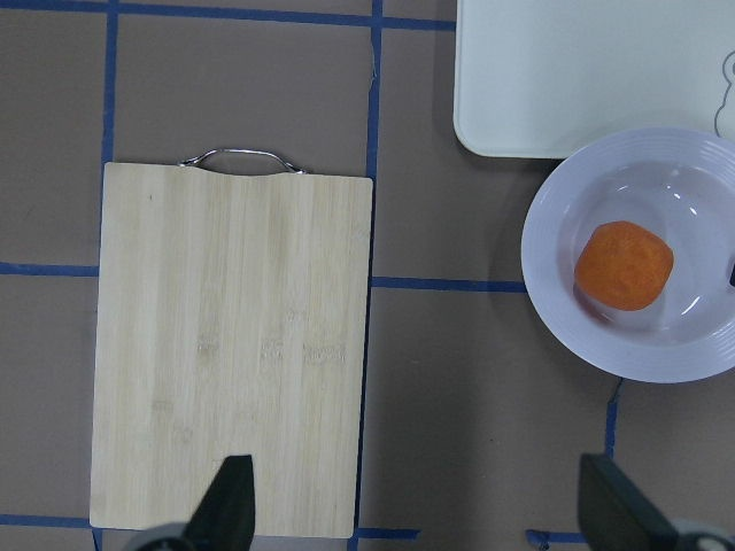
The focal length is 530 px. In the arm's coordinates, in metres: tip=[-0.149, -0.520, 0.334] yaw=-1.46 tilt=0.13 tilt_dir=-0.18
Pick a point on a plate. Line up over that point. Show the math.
Plate: at (664, 180)
Spot straight below the gripper: (374, 343)
Error right in the picture ≈ 0.262 m
Error up in the picture ≈ 0.142 m
Picture right, in the arm's axes = (cos(yaw), sin(yaw)) = (cos(-1.46), sin(-1.46)) = (0.111, -0.994)
Picture up, in the arm's axes = (-sin(yaw), cos(yaw)) = (0.994, 0.111)
Move = error right · picture right + error up · picture up = 0.262 · (0.111, -0.994) + 0.142 · (0.994, 0.111) = (0.170, -0.245) m
Target = tip + move = (-0.149, -0.520) + (0.170, -0.245) = (0.021, -0.765) m
Distance to move = √(0.170² + (-0.245)²) = 0.298 m
Lined up before the move (within 0.02 m)? 0.298 ≥ 0.02, so no
